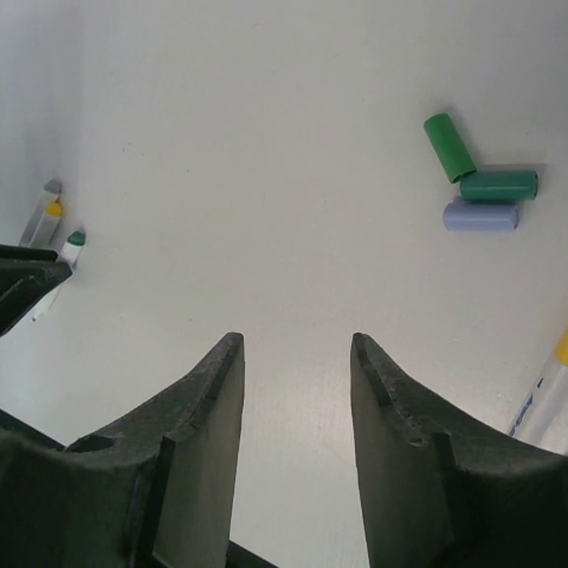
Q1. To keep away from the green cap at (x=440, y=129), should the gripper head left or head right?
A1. left

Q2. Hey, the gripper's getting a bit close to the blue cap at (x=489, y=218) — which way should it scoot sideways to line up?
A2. right

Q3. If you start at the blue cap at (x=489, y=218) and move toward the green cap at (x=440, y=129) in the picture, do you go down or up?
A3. up

